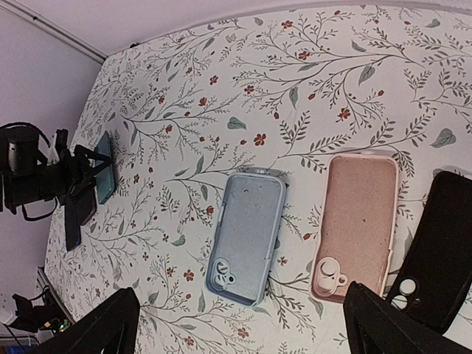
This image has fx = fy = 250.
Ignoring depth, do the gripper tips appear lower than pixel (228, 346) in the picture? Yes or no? no
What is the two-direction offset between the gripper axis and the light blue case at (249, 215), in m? right by 0.014 meters / down by 0.077 meters
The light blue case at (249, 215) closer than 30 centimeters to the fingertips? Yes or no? yes
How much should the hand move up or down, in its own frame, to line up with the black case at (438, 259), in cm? down by 5.8 centimeters
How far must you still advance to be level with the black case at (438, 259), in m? 0.061 meters
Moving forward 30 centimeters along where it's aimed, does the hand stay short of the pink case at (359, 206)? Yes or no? no
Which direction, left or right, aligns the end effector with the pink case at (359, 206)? right
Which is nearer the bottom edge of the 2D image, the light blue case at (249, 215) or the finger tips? the finger tips
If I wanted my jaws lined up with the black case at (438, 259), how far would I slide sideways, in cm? right by 18.7 centimeters
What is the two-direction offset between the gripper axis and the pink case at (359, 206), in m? right by 0.120 meters / down by 0.038 meters
